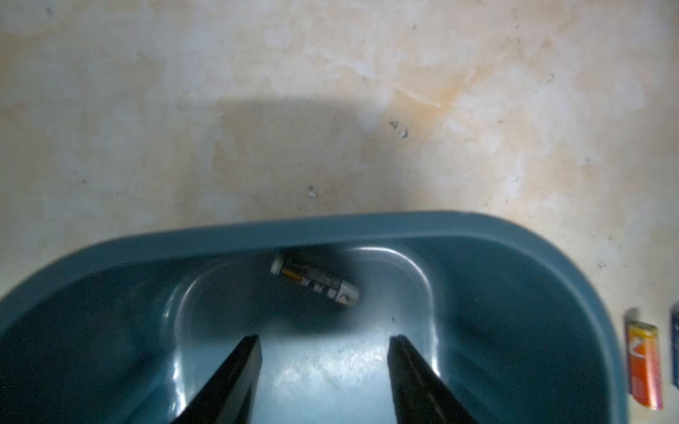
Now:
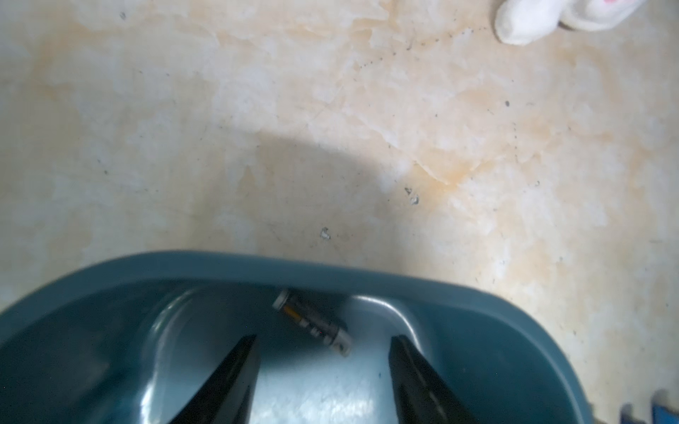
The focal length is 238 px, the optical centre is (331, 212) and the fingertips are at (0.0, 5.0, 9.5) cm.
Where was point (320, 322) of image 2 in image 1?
[321, 277]
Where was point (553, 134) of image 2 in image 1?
[566, 10]
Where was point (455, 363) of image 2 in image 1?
[467, 294]
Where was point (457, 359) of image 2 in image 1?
[468, 289]
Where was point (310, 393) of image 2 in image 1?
[326, 347]
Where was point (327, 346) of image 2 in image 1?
[333, 299]
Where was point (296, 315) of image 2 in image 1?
[296, 276]
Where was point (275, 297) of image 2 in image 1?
[271, 263]
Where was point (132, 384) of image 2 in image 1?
[160, 366]
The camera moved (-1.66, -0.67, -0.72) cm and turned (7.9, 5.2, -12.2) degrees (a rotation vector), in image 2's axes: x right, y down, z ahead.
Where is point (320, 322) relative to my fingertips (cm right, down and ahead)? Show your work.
Match in image 1: (321, 277)
Lens distortion: small
Without the rotation = (321, 277) rotated by (-7.9, -5.2, 12.2) degrees = (280, 308)
Disparity in x = 280 - 320 = -40 px
Pixels from centre = 280 - 331 = -51 px
Depth = (focal length * move right - pixels from centre * move ahead) / disparity = (238 * (-1.66) - (-51) * (-0.72)) / (-40) = (-395.08 - 36.72) / (-40) = -431.8 / (-40) = 10.8 cm
Right of the camera ≈ -0.5 cm
Down from the camera ≈ 4.7 cm
Offset = (right, down, depth) - fingertips = (-0.5, 4.7, 10.8) - (0.0, 5.0, 9.5) = (-0.5, -0.3, 1.3) cm
Would the fingertips close on that exact spot? maybe
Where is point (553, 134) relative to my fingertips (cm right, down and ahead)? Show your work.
Match in image 1: (566, 10)
Lens distortion: small, but non-square pixels can throw off triangulation
Estimated depth ≈ 15.6 cm
Right of the camera ≈ 14.7 cm
Down from the camera ≈ -4.8 cm
Offset = (right, down, depth) - fingertips = (14.7, -4.8, 15.6) - (0.0, 5.0, 9.5) = (14.7, -9.8, 6.1) cm
Would the fingertips close on that exact spot? no
